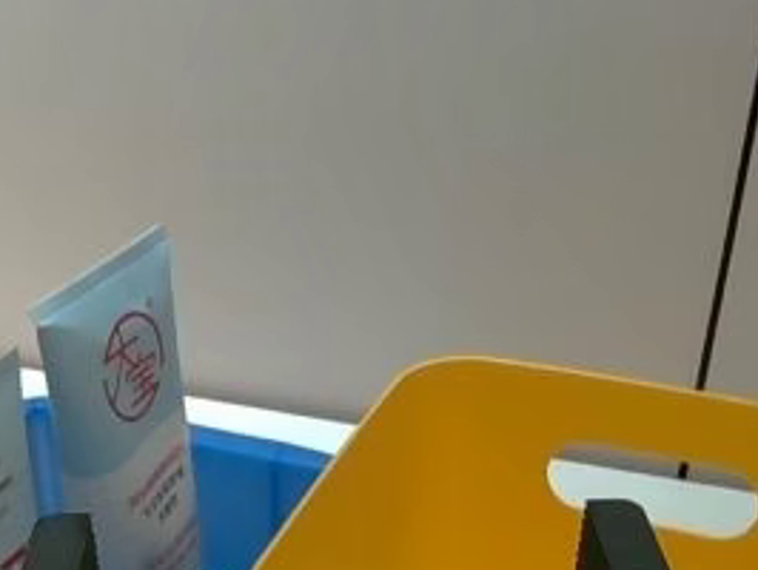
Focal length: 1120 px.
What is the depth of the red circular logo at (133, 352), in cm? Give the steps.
Actual span ≈ 3.7 cm
Edge pixels: (133, 312), (133, 420)
Apparent span = 420 − 312 = 108 px
Distance from the camera = focal length × actual span / apparent span = 1120 × 3.7 / 108 = 38.4 cm
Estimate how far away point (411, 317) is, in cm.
62.0
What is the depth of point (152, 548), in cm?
40.5
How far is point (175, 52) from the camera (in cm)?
58.4
